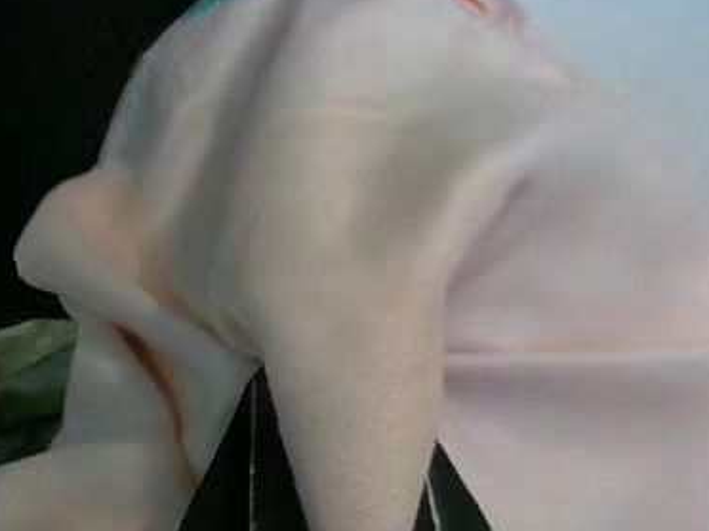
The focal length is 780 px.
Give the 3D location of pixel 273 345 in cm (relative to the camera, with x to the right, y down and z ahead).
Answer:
(-0.8, 0.8, 7.9)

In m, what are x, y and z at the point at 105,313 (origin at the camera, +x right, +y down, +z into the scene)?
(-0.042, 0.008, 0.126)

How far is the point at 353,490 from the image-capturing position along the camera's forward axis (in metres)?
0.069

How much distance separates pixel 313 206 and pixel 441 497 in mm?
40

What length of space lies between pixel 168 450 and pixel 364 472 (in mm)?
55

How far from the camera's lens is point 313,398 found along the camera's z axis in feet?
0.239

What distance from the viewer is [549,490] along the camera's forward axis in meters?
0.123

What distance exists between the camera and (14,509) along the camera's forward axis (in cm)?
11.0

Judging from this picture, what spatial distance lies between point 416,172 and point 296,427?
44mm

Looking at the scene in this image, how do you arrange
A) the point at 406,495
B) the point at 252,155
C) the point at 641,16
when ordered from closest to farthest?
the point at 406,495 < the point at 252,155 < the point at 641,16

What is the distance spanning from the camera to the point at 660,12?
0.322 metres

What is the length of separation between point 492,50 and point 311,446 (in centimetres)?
9.4

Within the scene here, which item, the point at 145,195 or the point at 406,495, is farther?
the point at 145,195

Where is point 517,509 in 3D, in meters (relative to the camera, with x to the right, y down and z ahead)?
(0.024, 0.036, 0.117)

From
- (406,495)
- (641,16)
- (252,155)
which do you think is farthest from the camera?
(641,16)

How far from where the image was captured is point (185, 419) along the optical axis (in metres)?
0.115

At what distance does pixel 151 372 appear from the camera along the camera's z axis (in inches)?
4.79

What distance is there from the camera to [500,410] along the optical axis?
0.123 m

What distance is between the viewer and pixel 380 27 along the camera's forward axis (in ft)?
0.444

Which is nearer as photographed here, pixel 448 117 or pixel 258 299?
pixel 258 299

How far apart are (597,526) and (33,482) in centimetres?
8.9

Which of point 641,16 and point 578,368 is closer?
point 578,368
